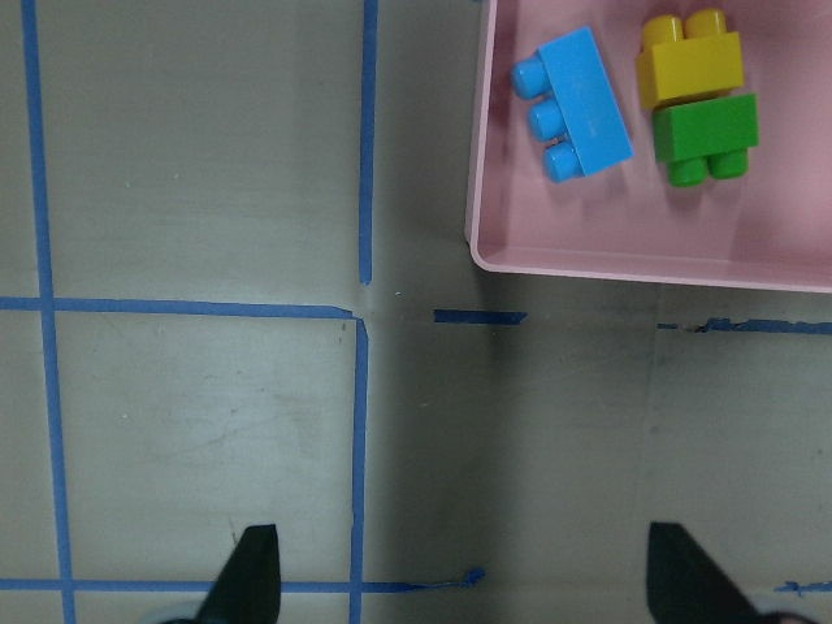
the yellow block at (692, 64) side relative to gripper (left/right):
right
the blue brick at (576, 113) gripper-relative location (cm; positive means right and up and forward):
(9.5, 16.7, 28.4)
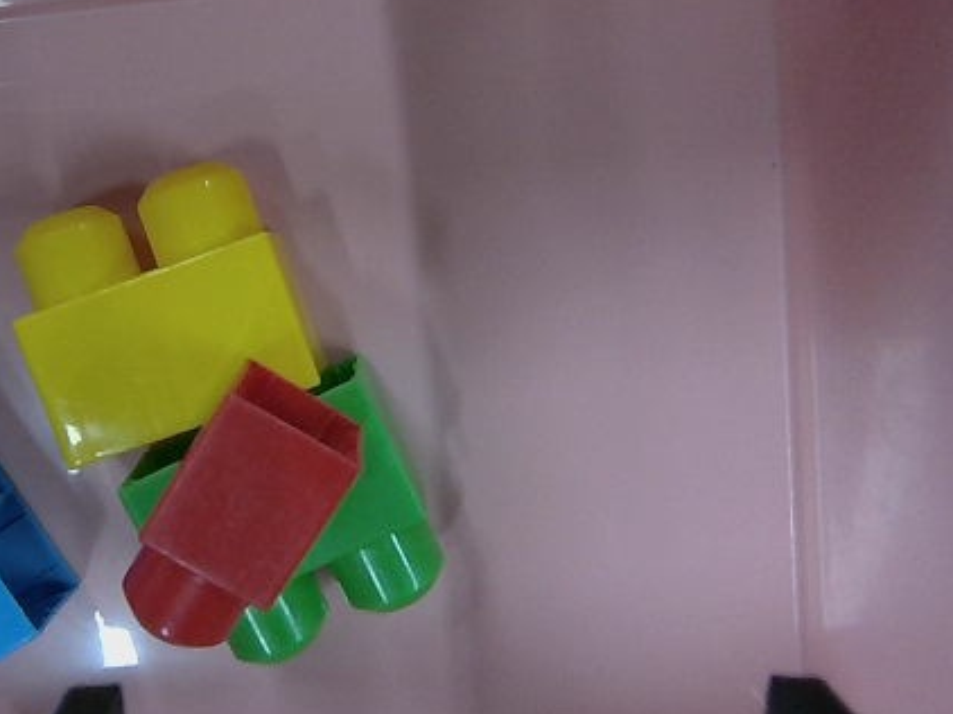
the yellow block at (138, 353) side relative to gripper (left/right):
left
